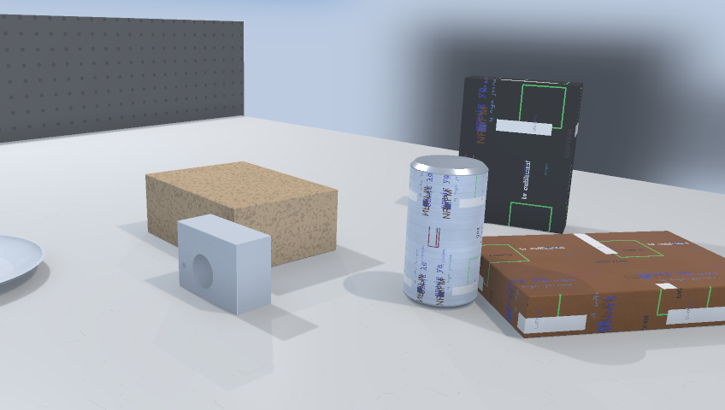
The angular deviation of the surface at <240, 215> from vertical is 0 deg.
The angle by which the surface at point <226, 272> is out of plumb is 0 deg.
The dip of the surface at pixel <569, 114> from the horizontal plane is 90 deg.
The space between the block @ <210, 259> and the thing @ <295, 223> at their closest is 0.015 metres.
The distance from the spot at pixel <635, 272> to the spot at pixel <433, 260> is 0.176 metres.
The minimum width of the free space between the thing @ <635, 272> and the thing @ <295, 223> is 0.131 metres.
